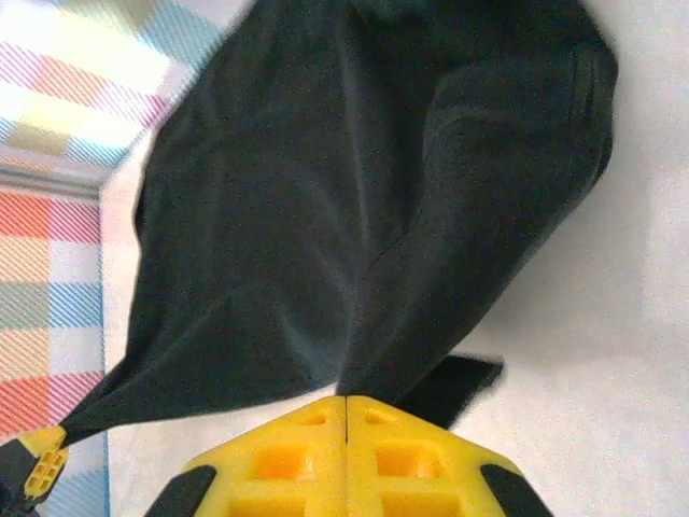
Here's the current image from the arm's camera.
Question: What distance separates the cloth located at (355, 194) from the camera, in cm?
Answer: 34.6 centimeters, roughly.

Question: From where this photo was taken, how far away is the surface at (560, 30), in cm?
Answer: Roughly 25.0 centimeters.

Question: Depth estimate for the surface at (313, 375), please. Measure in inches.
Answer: I'd say 14.2 inches.

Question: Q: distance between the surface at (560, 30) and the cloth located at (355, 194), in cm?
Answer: Roughly 17.4 centimeters.

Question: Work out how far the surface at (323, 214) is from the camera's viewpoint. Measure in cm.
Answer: Looks like 37.5 centimeters.

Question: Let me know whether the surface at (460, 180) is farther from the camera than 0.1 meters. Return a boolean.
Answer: true

